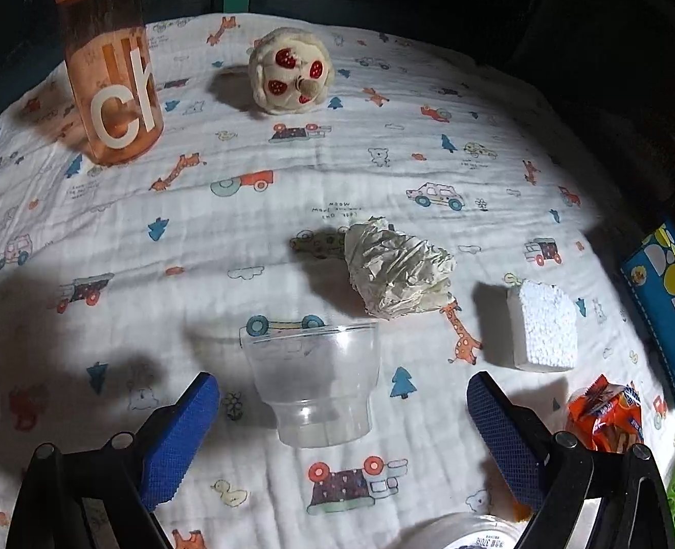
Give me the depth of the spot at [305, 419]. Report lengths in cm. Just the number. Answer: 10.9
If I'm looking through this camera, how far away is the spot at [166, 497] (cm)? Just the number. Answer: 6.0
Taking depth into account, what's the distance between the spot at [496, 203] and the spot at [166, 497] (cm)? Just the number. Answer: 31.5
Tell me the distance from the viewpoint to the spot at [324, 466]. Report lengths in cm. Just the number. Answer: 14.1
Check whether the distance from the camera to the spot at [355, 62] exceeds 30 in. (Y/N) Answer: N
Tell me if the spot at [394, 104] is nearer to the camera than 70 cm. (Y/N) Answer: Y
